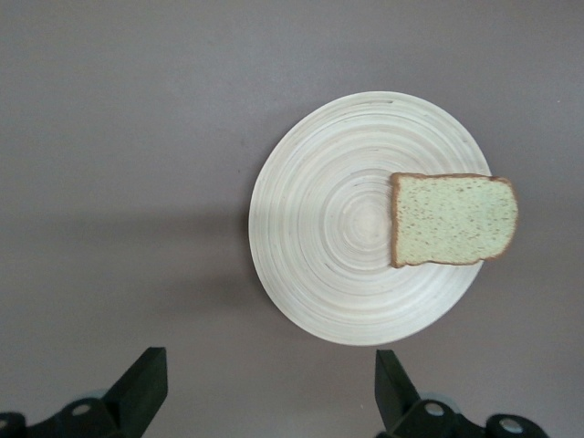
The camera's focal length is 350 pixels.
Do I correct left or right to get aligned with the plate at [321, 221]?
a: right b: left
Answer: a
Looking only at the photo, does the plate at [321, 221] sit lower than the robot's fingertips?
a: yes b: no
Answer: b
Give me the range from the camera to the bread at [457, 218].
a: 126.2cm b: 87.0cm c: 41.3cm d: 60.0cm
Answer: c
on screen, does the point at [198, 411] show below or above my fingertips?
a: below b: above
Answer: a
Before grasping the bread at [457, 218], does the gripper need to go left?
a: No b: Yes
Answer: a
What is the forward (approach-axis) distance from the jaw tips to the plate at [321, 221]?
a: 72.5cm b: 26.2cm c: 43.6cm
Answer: b
